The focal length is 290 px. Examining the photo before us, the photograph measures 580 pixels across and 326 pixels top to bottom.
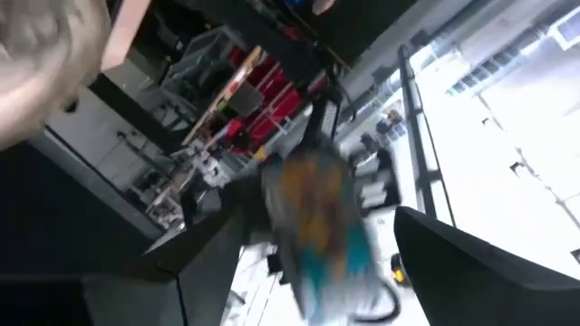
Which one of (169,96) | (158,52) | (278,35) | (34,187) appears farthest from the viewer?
(169,96)

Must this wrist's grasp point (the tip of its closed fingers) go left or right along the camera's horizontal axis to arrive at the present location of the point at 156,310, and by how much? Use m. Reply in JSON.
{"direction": "left", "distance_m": 0.035}

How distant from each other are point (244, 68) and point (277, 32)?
109.85 inches

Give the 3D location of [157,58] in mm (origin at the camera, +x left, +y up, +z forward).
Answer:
(928, 731, 2013)

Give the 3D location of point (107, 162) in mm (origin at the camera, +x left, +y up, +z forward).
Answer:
(2341, 21, 3699)

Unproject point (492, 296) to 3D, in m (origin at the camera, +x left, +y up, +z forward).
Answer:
(-0.042, -0.028, 0.061)

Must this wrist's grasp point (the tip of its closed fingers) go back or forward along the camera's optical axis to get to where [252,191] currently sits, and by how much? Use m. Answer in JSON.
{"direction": "forward", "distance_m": 0.110}

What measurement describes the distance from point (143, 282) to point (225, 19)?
493 millimetres

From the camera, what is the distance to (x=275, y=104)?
14.029ft

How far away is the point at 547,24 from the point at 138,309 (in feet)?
13.503

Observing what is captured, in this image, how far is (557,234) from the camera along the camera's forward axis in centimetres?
190.1

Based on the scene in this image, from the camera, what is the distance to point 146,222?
1.344 m

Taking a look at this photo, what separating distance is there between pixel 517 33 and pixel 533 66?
489 mm

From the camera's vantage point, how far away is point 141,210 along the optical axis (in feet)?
4.468

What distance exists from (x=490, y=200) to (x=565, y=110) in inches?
37.81

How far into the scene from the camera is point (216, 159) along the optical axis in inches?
145.66

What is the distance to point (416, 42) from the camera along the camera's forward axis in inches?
171.10

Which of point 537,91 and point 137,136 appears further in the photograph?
point 137,136

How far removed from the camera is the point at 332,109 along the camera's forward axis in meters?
0.487

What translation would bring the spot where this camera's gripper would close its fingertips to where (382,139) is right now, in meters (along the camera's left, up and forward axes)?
(-1.330, 0.375, 4.192)

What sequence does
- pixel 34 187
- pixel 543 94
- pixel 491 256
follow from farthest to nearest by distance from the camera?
pixel 543 94 → pixel 34 187 → pixel 491 256

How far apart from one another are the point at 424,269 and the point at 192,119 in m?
3.813

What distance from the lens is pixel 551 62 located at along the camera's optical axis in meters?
2.762

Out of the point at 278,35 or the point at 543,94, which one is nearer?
the point at 278,35

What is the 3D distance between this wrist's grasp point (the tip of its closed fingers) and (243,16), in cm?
44.5

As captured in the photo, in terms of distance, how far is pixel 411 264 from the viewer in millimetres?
94
